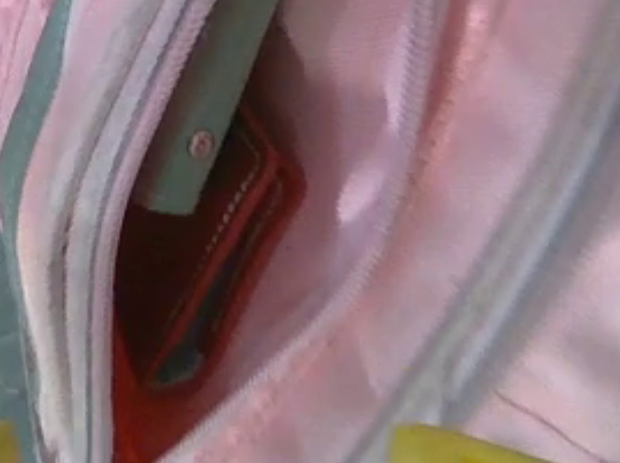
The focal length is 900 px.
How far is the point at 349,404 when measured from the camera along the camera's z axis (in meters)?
0.187

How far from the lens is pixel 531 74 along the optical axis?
0.552ft

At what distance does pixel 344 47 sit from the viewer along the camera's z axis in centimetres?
20.5

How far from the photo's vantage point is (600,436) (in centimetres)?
17.8

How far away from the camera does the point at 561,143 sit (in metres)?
0.164

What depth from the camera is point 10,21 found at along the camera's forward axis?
351mm

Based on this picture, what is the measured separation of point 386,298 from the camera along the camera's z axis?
0.620ft

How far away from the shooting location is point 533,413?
184 mm

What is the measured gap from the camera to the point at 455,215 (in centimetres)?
17.8
